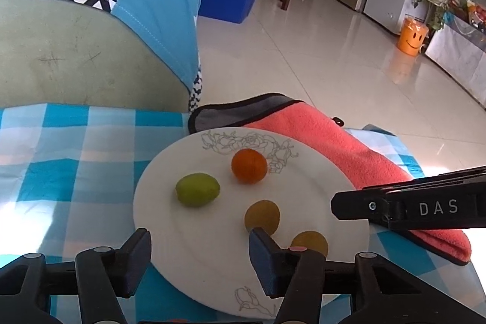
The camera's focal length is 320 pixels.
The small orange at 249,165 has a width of 0.033 m.
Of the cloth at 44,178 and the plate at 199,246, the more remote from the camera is the cloth.
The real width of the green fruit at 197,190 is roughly 0.036 m.
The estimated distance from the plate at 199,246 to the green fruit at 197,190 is 0.046 m.
